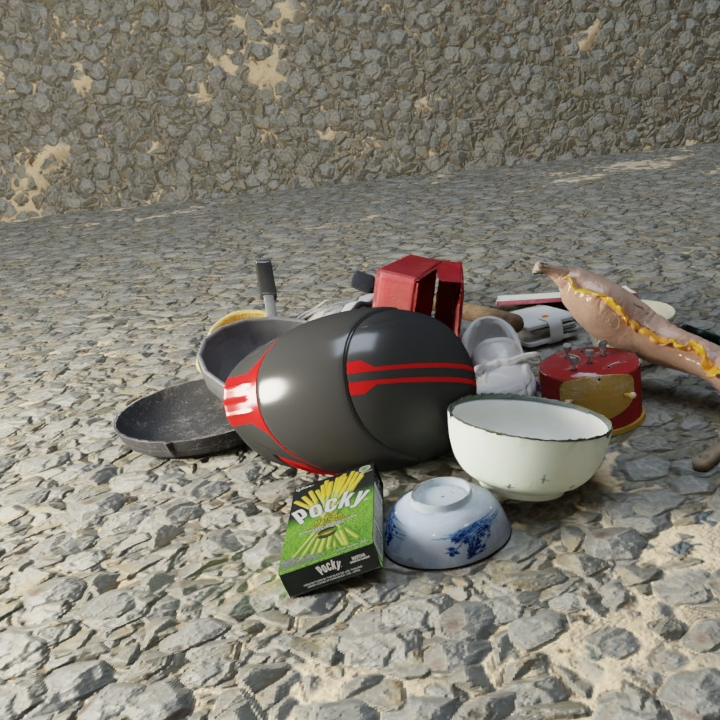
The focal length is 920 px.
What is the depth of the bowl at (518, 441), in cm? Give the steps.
Edges: (447, 433), (608, 449)
Real size across the line of sight ≈ 15.1 cm
Apparent size = √((608 - 447)² + (449 - 433)²) = 162 px
Depth = focal length · real size / apparent size = 920 · 15.1 / 162 = 85.8 cm
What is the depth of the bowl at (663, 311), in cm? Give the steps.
Edges: (618, 310), (644, 368)
Real size across the line of sight ≈ 8.1 cm
Apparent size = √((644 - 618)² + (368 - 310)²) = 64 px
Depth = focal length · real size / apparent size = 920 · 8.1 / 64 = 116.4 cm
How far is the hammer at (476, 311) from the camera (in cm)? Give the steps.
Edges: (350, 277), (520, 325)
Real size across the line of sight ≈ 25.6 cm
Apparent size = √((520 - 350)² + (325 - 277)²) = 177 px
Depth = focal length · real size / apparent size = 920 · 25.6 / 177 = 133.1 cm
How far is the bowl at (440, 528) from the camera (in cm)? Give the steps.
Edges: (385, 524), (510, 524)
Real size across the line of sight ≈ 11.0 cm
Apparent size = 510 - 385 = 125 px
Depth = focal length · real size / apparent size = 920 · 11.0 / 125 = 81.0 cm
